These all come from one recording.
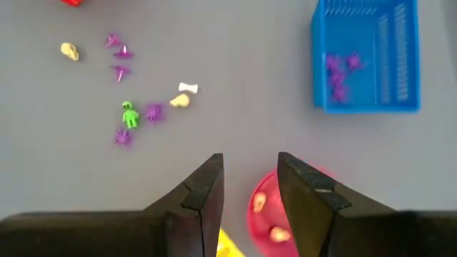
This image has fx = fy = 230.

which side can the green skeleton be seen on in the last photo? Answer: Left.
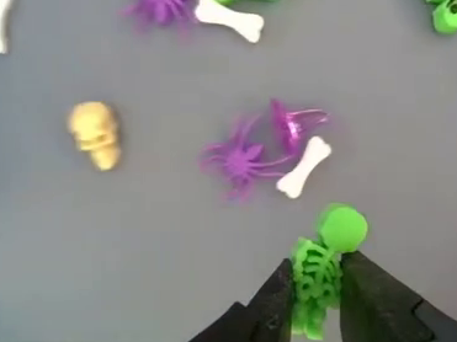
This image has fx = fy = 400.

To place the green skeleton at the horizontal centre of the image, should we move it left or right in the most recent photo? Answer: Left.
